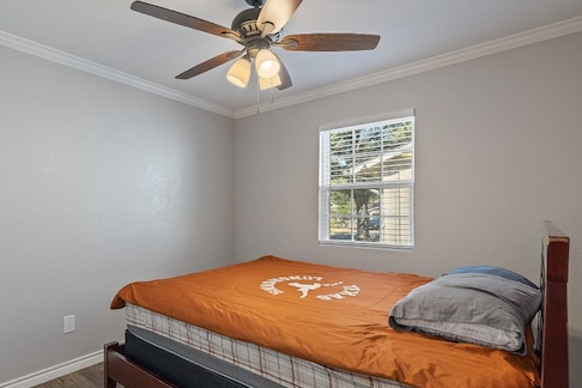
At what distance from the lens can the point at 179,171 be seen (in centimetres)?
338

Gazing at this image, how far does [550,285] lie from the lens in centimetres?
91

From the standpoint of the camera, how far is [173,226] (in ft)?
10.8

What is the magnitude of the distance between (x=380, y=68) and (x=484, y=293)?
2.22 m

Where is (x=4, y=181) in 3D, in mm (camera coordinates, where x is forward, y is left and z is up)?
(2114, 1974, 86)

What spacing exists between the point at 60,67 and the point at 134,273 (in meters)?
1.80

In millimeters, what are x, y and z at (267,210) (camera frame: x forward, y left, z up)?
(3719, 277, -191)

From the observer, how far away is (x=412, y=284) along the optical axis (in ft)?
7.35

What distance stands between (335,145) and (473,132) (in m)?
1.16

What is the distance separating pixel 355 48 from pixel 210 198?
2.36 metres

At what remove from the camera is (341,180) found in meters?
3.31

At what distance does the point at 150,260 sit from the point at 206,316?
1.75 metres

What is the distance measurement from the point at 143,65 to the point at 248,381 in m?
2.53

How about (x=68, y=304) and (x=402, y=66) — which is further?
(x=402, y=66)

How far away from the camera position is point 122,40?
233cm

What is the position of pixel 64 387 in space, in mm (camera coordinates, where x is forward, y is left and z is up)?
(2125, 1611, -1373)

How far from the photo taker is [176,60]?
2.65 m

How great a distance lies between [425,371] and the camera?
103 cm

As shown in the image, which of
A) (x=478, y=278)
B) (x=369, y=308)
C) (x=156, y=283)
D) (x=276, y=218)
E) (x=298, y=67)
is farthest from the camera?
(x=276, y=218)

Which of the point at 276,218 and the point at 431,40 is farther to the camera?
the point at 276,218

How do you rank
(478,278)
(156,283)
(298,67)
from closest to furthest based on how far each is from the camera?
(478,278) < (156,283) < (298,67)

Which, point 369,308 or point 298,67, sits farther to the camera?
point 298,67

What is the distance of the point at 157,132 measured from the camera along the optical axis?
318 centimetres
